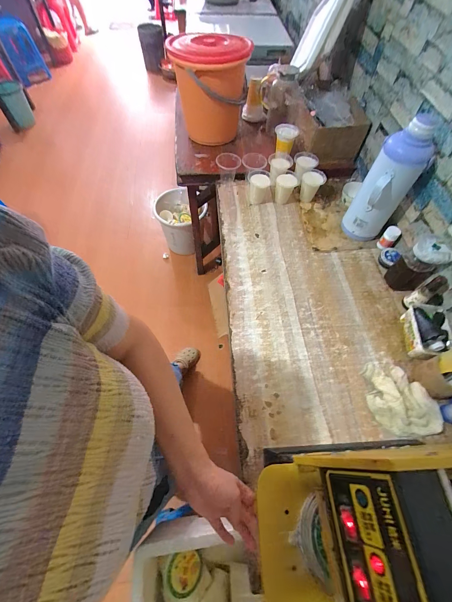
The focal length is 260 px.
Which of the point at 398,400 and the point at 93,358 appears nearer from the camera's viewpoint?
the point at 93,358

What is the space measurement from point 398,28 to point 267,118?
0.554 metres

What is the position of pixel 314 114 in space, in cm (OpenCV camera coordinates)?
(34.0, -71.9, 100.5)

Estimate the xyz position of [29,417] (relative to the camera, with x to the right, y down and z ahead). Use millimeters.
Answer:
(-144, 85, 192)

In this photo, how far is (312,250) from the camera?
0.880 m

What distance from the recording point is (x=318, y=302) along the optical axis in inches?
30.74

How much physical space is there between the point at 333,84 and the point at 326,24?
0.190m

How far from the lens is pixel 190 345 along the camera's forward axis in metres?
1.539

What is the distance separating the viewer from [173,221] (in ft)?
4.953

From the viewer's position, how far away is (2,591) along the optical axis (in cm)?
16.1

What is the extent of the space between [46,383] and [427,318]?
0.833 m

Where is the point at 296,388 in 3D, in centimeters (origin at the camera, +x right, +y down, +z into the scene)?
(17.9, 22.0, 66.0)

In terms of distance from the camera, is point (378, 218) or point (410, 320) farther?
point (378, 218)

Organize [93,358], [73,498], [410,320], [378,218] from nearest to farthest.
1. [73,498]
2. [93,358]
3. [410,320]
4. [378,218]

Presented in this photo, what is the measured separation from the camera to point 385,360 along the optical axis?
69.6 cm

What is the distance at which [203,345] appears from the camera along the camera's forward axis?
149.0 cm

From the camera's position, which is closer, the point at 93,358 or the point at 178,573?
the point at 93,358

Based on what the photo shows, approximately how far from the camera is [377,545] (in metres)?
0.247

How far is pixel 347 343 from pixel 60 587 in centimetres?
70.6

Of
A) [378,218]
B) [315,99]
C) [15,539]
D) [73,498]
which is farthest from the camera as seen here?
[315,99]

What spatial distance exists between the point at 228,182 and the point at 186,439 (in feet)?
3.067

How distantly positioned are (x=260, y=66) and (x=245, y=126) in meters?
0.319

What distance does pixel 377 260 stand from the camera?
851 mm
